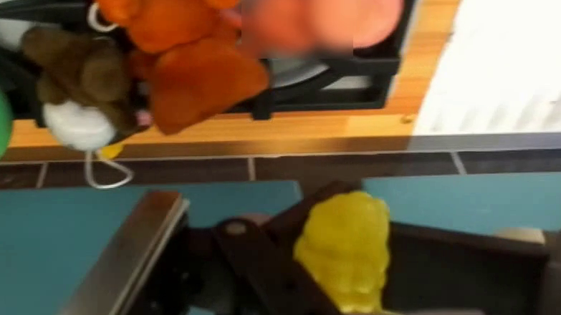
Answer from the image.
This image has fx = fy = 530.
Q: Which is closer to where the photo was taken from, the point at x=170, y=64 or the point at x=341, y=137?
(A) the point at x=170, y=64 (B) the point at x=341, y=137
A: (A) the point at x=170, y=64
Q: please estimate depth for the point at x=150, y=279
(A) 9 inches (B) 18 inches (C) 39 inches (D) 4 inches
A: (D) 4 inches
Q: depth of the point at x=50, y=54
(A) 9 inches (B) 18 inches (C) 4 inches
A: (A) 9 inches
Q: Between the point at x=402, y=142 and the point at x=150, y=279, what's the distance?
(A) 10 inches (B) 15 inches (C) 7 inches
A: (A) 10 inches
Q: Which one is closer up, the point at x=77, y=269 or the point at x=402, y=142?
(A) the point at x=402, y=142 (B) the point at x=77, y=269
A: (B) the point at x=77, y=269
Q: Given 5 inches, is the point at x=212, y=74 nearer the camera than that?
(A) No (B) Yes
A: (A) No
